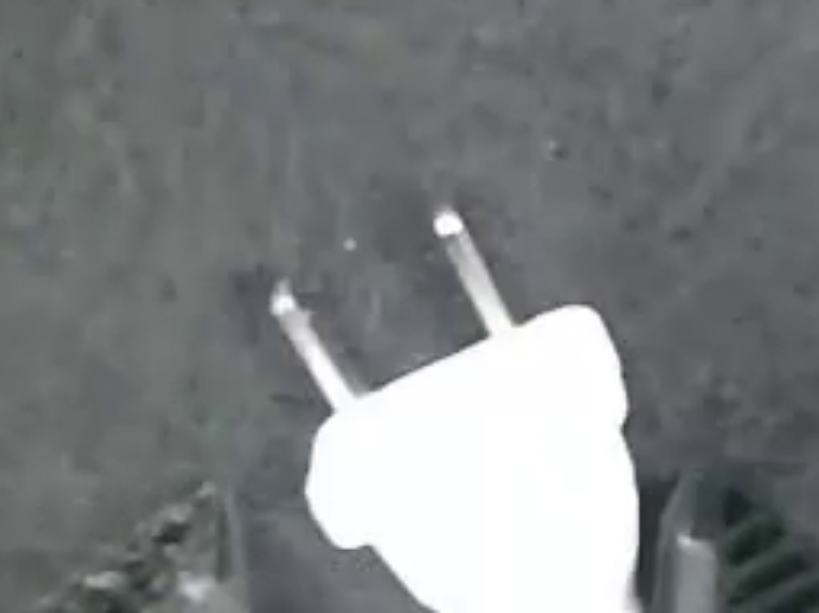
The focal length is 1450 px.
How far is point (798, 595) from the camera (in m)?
0.104
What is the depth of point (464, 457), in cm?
11.6
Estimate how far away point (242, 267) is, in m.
0.111
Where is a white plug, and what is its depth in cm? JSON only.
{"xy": [480, 470], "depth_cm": 11.6}
